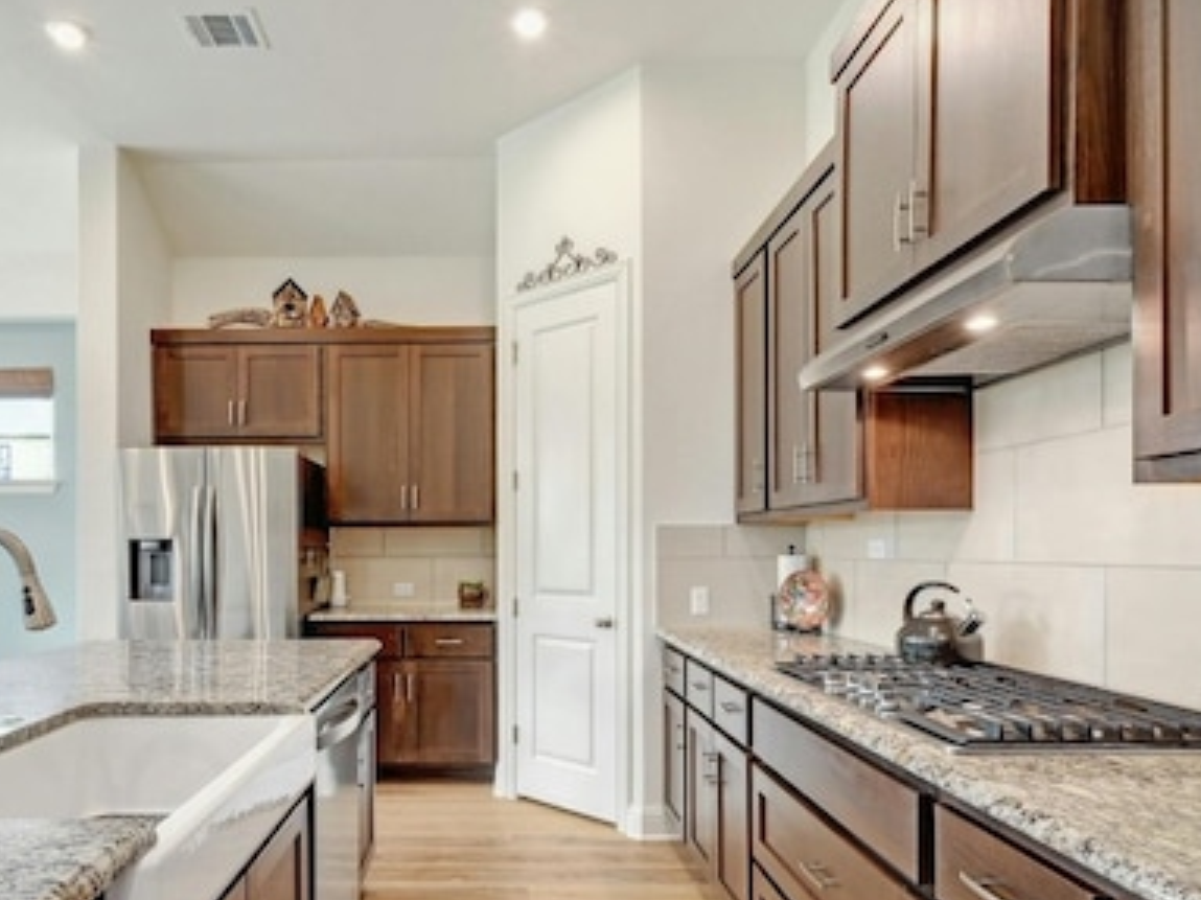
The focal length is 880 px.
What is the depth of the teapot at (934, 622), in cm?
228.9
